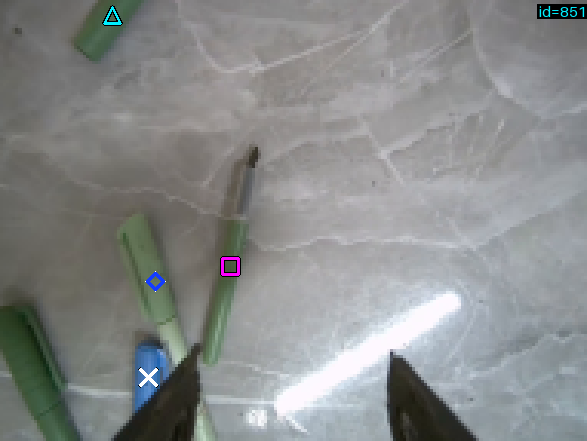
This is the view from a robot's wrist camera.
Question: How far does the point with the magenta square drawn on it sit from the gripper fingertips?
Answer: about 82 millimetres

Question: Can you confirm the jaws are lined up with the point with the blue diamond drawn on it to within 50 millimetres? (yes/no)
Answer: no

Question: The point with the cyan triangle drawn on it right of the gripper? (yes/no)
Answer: no

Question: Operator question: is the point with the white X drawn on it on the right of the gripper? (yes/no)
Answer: no

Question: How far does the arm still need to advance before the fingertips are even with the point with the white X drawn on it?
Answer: about 40 millimetres

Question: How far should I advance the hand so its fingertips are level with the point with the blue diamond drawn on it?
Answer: about 64 millimetres

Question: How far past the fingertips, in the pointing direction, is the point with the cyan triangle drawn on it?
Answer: about 127 millimetres

